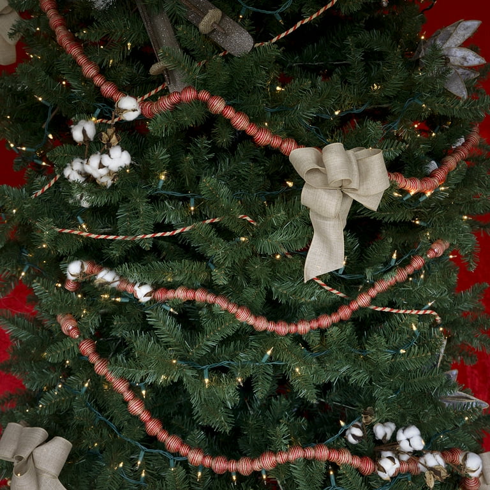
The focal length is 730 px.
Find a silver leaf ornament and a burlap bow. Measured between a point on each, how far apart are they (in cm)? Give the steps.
Silver leaf ornament: pixel (455, 54), depth ≈ 157.4 cm
Burlap bow: pixel (336, 196), depth ≈ 142.2 cm
Gap in the image plane ≈ 41.9 cm
Depth gap = 157.4 - 142.2 = 15.2 cm
Distance = √(gap in the image plane² + depth gap²) = √(41.9² + 15.2²) = 44.6 cm
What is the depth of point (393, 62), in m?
1.528
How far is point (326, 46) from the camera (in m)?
1.657
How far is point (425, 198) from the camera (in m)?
1.572
